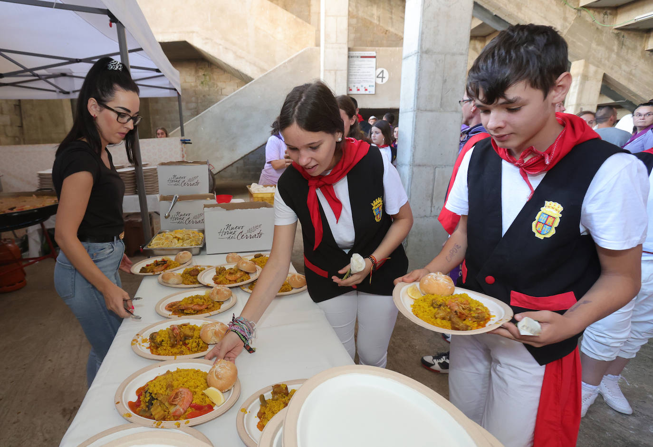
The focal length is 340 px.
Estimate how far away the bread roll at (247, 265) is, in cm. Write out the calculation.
Edge pixels: (236, 262), (257, 270)
Physical span ≈ 12.2 cm
Apparent span = √((257 - 236)² + (270 - 262)²) = 22 px
Depth = focal length × physical span / apparent span = 340 × 12.2 / 22 = 188.5 cm
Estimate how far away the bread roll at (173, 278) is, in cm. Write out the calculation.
Edge pixels: (161, 278), (182, 278)
Physical span ≈ 11.4 cm
Apparent span = 182 - 161 = 21 px
Depth = focal length × physical span / apparent span = 340 × 11.4 / 21 = 184.6 cm
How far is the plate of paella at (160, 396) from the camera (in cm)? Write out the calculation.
Edge pixels: (115, 396), (241, 389)
Physical span ≈ 36.3 cm
Apparent span = √((241 - 115)² + (396 - 389)²) = 126 px
Depth = focal length × physical span / apparent span = 340 × 36.3 / 126 = 98.0 cm
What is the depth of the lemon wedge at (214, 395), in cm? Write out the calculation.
Edge pixels: (207, 388), (223, 403)
Physical span ≈ 6.3 cm
Apparent span = √((223 - 207)² + (403 - 388)²) = 22 px
Depth = focal length × physical span / apparent span = 340 × 6.3 / 22 = 97.4 cm
